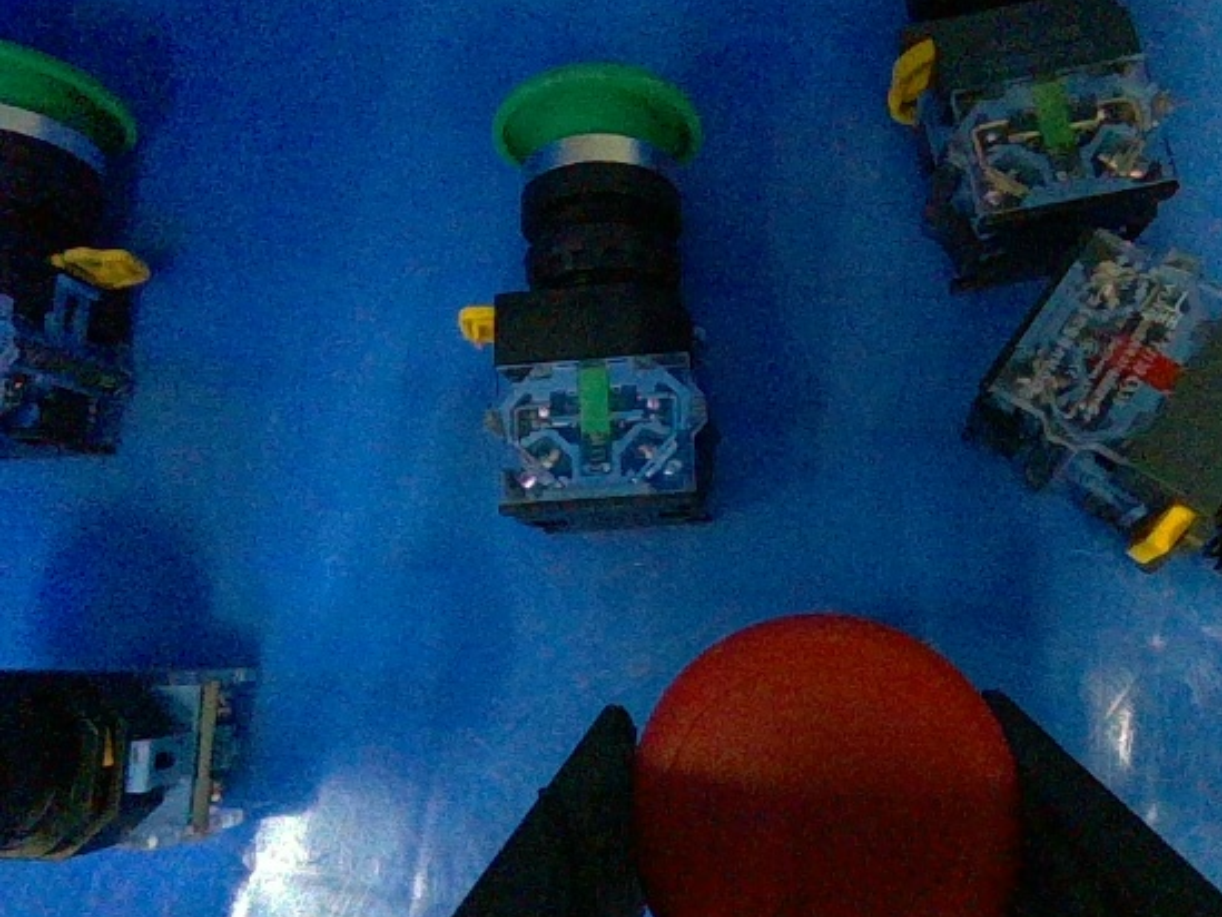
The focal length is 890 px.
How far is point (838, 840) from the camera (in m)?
0.08
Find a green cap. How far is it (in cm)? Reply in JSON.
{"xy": [582, 99], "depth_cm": 15.0}
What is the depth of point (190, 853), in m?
0.16
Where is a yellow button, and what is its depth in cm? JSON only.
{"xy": [1174, 521], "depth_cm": 13.1}
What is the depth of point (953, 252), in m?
0.16
